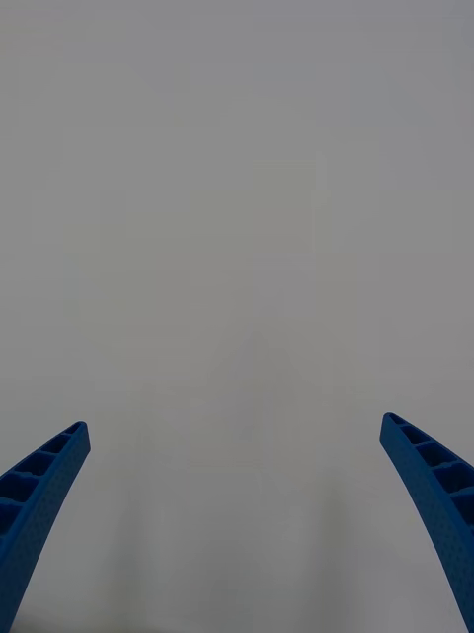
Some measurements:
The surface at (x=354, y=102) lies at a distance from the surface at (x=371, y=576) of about 0.333 m.
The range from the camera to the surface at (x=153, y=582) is 0.263 m.
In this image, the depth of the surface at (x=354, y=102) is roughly 0.289 m.
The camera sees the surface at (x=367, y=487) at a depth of 0.250 m.
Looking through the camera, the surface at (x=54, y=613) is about 0.276 m away.
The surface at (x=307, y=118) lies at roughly 0.288 m from the camera.
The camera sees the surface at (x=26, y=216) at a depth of 0.287 m.
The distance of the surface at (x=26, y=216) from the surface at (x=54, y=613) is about 0.290 m.
